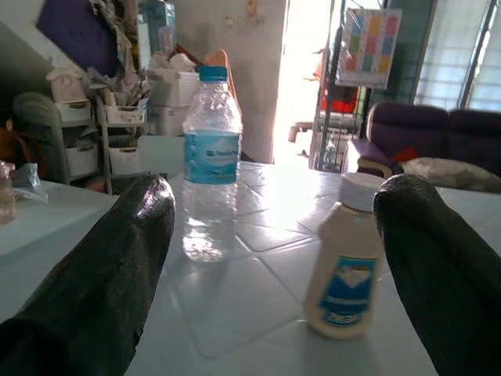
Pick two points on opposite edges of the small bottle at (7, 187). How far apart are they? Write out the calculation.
Physical span ≈ 17.5 cm
Endpoints: (7, 165), (7, 222)
Span in the image = 222 − 165 = 57 px
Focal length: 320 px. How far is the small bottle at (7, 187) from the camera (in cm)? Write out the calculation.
Distance from the camera = focal length × physical span / span in the image = 320 × 17.5 / 57 = 98.2 cm
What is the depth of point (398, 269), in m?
0.086
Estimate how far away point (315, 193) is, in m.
0.617
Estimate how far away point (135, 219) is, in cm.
7.4
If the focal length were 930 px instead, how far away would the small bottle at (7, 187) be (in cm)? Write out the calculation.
Distance from the camera = focal length × physical span / span in the image = 930 × 17.5 / 57 = 285.5 cm
